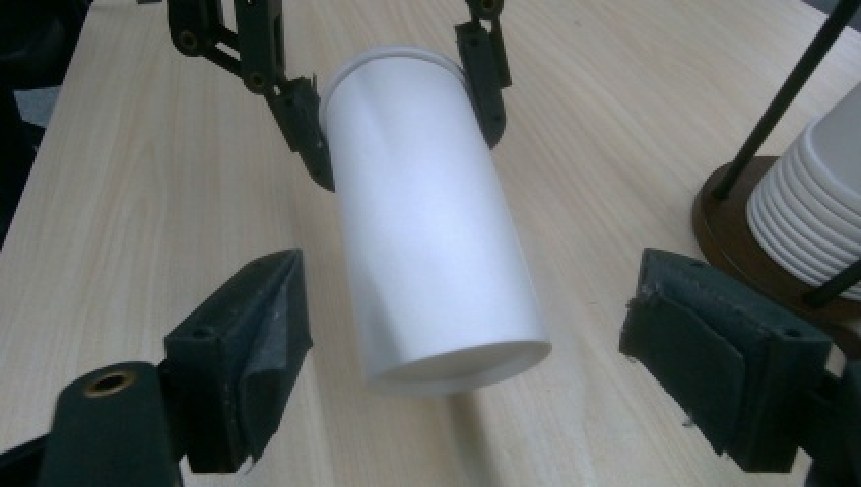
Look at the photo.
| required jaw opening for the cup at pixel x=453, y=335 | 46 mm. |
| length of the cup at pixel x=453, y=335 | 101 mm. |
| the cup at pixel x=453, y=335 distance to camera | 100 mm. |
